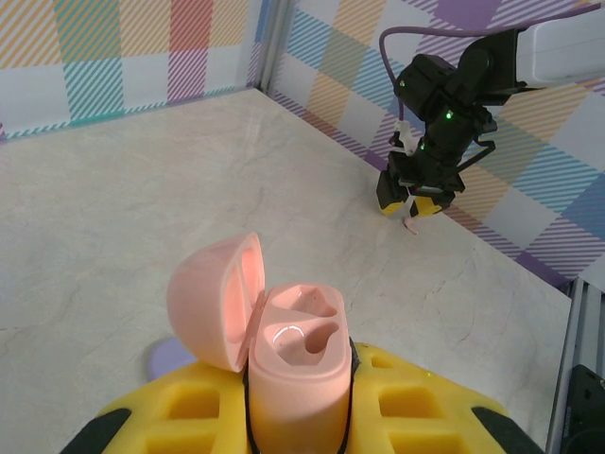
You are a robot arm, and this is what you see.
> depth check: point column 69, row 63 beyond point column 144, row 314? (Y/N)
Y.
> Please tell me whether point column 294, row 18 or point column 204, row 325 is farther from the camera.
Point column 294, row 18.
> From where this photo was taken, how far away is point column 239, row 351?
About 2.8 inches.
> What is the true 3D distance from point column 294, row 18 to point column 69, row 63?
About 17.7 inches.
